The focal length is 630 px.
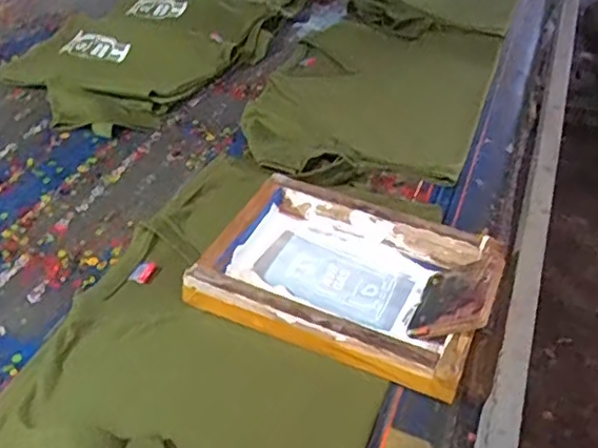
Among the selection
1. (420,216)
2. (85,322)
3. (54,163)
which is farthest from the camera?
(54,163)

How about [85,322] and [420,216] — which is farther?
[420,216]

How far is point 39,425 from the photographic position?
0.584 metres

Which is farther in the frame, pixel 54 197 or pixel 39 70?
pixel 39 70

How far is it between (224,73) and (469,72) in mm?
505

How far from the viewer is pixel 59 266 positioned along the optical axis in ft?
2.471

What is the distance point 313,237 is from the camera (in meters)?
0.815

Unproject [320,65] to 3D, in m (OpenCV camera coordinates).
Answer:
(0.041, -0.304, 1.202)

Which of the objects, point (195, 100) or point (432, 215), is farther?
point (195, 100)

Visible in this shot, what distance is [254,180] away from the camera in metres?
0.875

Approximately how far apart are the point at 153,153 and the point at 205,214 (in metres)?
0.173

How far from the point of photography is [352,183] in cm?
88.1

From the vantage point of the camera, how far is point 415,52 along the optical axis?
134.6 centimetres

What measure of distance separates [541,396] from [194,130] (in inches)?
53.37

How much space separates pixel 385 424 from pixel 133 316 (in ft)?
0.971

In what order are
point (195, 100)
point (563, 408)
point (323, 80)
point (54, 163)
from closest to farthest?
1. point (54, 163)
2. point (195, 100)
3. point (323, 80)
4. point (563, 408)

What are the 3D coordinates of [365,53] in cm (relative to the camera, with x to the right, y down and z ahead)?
(14.5, -37.2, 136.2)

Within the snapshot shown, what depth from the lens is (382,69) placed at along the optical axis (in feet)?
4.618

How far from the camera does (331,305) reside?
0.725 meters

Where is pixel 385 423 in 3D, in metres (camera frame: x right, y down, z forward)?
(0.085, 0.196, 0.617)

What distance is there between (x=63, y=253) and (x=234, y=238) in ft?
0.688

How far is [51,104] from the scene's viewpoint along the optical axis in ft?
3.274

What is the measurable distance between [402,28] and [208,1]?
41.4cm
